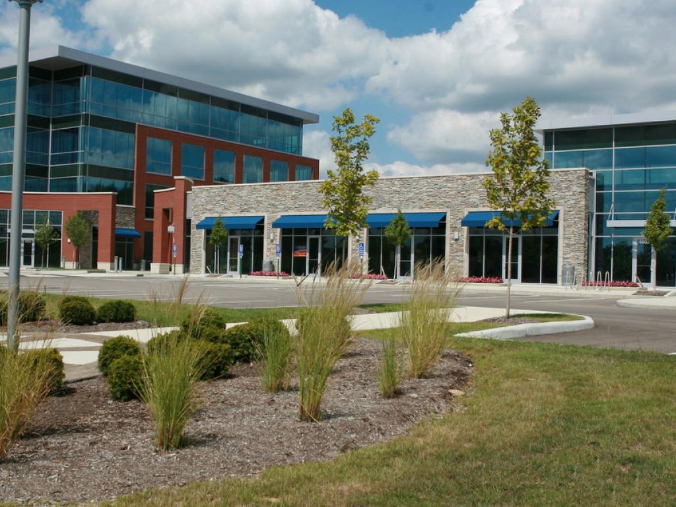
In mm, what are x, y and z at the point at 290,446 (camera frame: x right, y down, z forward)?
(-341, 1380, 5737)

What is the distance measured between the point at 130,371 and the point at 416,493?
310cm

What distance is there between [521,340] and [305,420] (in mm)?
7205

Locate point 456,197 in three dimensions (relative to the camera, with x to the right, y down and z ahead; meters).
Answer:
(5.92, -2.84, 41.05)

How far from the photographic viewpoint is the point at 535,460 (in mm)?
5471

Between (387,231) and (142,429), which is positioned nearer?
(142,429)

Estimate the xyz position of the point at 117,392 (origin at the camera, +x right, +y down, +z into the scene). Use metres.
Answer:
(-1.93, 1.21, 6.90)

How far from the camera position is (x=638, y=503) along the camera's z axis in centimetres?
459

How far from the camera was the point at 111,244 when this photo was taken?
180ft

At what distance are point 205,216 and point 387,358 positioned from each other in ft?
142

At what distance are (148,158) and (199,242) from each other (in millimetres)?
11615

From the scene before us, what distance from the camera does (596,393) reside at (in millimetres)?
7962

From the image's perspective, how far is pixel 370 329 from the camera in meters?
13.4

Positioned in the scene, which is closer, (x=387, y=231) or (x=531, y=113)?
(x=531, y=113)

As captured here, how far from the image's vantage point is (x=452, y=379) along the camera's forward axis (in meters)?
8.90

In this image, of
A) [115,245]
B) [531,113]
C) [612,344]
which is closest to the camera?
[612,344]

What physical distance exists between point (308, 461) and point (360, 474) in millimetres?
473

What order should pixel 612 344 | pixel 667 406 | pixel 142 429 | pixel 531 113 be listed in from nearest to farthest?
pixel 142 429
pixel 667 406
pixel 612 344
pixel 531 113

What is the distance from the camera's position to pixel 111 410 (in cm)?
659

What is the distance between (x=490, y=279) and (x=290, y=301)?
726 inches

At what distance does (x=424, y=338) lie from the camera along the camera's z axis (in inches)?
351

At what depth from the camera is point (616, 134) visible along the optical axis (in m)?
43.5
